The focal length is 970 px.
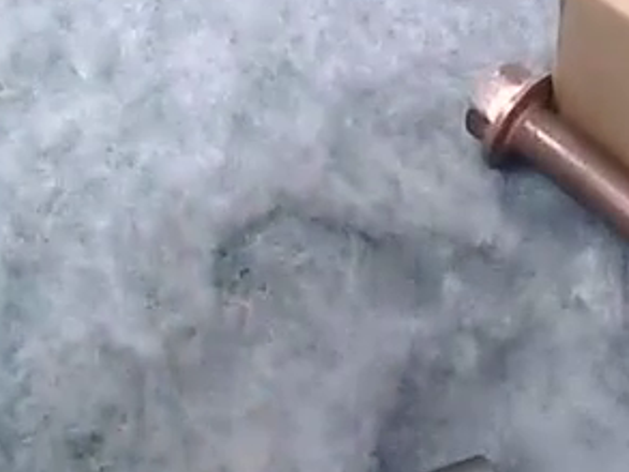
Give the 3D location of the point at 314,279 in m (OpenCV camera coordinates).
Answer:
(0.000, 0.008, 0.177)

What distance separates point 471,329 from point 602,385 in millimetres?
24

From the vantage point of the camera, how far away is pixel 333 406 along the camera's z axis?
0.534 feet

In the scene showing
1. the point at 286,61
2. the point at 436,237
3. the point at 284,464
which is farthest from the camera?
the point at 286,61

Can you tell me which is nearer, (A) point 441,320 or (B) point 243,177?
(A) point 441,320

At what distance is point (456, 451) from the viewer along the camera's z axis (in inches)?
6.13

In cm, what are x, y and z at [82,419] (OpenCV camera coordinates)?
(-4.0, 3.2, 16.8)

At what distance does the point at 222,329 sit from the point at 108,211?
36 millimetres

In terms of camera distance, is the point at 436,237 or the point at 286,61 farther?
the point at 286,61

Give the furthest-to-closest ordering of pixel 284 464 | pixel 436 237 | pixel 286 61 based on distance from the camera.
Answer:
pixel 286 61 → pixel 436 237 → pixel 284 464

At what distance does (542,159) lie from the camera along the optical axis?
0.582 ft

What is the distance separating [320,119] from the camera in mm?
197

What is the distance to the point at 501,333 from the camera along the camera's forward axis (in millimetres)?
166

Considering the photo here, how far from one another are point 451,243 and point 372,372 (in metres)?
0.030

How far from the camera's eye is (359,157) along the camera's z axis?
0.625ft

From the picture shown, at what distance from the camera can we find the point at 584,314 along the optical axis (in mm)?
166

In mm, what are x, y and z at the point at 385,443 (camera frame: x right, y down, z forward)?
(12, 34, 158)

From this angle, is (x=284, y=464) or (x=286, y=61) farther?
(x=286, y=61)

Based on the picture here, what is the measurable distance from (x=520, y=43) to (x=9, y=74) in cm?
10.6

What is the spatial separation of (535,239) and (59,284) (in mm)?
88

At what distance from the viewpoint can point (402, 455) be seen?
6.16 inches

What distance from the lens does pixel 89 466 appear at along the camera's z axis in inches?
6.43

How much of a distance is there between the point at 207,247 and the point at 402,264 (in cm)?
3.7
